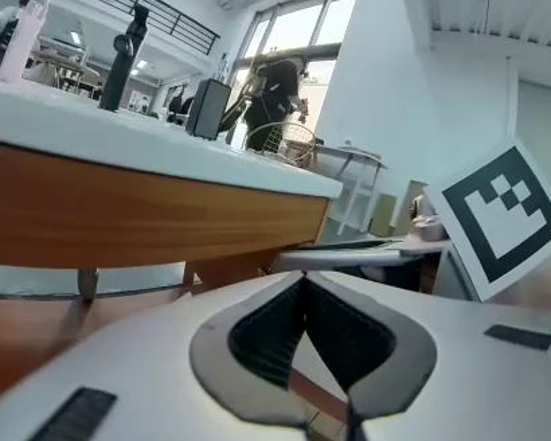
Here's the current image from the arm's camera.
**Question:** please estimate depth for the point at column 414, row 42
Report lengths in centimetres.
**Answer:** 141.5

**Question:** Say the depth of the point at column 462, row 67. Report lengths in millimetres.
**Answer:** 1237

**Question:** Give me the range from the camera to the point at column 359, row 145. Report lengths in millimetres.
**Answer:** 2211

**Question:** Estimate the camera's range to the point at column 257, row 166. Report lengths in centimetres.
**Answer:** 17.6

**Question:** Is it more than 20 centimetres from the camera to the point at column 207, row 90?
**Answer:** yes

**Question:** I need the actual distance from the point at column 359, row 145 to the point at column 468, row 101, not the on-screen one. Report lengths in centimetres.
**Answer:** 136.0

